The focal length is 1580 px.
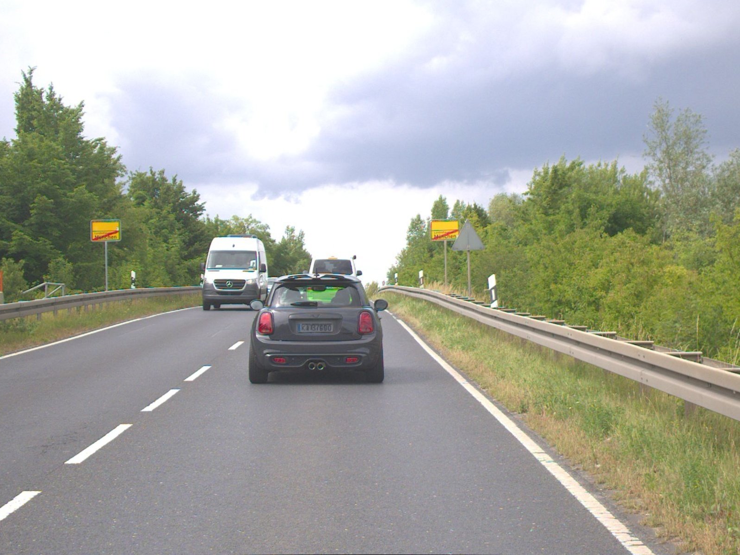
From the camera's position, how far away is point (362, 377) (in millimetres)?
21674

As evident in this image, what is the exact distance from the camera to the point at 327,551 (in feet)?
27.5

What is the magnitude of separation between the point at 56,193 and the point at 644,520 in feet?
161

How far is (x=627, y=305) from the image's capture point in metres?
26.4

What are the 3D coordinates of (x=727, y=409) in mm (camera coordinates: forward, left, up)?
(10520, -2366, -867)

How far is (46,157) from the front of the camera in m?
56.8

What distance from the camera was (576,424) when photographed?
46.8 feet

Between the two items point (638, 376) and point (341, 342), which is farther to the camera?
point (341, 342)

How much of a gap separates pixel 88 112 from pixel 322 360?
1626 inches

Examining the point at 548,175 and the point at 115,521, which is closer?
the point at 115,521

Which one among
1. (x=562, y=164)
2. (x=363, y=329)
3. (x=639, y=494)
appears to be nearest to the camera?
(x=639, y=494)

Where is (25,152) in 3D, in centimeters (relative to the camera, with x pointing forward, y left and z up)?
(5561, 1210, 437)

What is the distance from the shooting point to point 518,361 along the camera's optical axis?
21788 millimetres

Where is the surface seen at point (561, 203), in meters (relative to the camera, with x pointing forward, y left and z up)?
(59.37, -7.16, 2.74)

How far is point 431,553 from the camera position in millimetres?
8390

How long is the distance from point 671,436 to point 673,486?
2.10 meters

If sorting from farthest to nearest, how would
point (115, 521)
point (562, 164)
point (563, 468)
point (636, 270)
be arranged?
point (562, 164) → point (636, 270) → point (563, 468) → point (115, 521)

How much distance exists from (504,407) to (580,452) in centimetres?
442

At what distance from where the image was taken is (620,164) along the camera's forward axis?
239ft

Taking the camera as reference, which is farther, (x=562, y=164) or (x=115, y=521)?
(x=562, y=164)

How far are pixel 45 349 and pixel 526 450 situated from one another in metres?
17.3

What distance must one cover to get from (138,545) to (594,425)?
621 centimetres

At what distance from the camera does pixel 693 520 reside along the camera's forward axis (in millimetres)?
8795
